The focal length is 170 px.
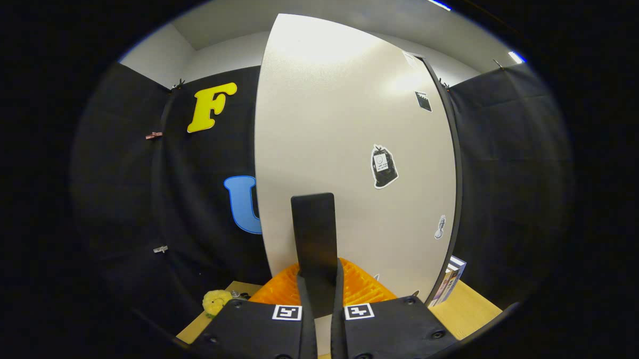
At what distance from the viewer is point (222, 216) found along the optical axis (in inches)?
26.20

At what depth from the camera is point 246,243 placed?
674 millimetres

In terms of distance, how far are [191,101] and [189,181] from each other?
501mm

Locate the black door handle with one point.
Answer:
(314,235)

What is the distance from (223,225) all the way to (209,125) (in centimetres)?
53.0

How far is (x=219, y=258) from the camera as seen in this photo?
65.6cm

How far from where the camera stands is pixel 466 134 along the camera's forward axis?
75.1cm

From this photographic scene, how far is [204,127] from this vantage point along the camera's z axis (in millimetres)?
660

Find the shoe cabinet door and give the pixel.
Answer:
(346,148)

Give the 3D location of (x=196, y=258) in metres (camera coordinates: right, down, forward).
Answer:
(-0.630, 0.451, 0.632)

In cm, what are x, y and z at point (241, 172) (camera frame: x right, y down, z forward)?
(-32.5, -3.5, 67.8)

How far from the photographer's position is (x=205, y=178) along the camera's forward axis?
0.66 m

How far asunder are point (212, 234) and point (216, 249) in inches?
3.45

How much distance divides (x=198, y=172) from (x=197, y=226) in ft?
0.94

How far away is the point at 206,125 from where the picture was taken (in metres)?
0.66

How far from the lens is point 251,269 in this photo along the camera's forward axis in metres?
0.67
